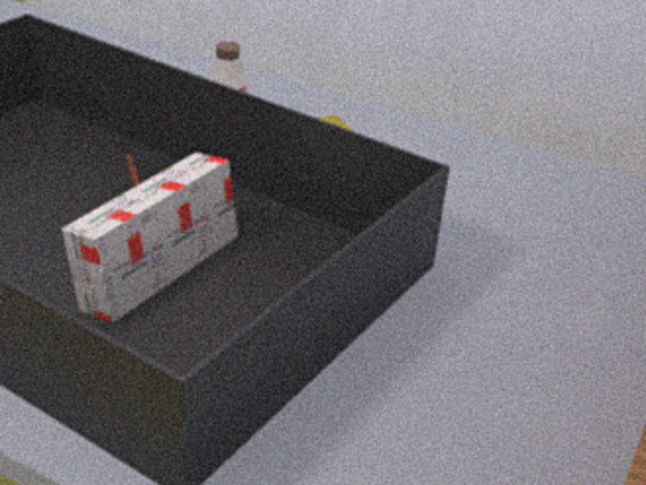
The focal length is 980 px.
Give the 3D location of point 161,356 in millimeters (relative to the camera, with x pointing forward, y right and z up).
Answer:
(872, -145, -102)

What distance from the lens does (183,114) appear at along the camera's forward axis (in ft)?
3.713

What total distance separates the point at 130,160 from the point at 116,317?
300mm

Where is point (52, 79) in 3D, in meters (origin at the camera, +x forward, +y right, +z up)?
(1.239, -0.349, 0.209)

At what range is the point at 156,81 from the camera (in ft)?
3.718

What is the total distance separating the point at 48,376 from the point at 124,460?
0.092 meters

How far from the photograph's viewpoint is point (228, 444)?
770 millimetres

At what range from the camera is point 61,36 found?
1192 millimetres

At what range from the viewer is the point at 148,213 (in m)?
0.903

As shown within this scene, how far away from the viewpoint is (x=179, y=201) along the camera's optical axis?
0.938 m

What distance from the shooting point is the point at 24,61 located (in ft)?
4.057

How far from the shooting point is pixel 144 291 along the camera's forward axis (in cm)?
92.2
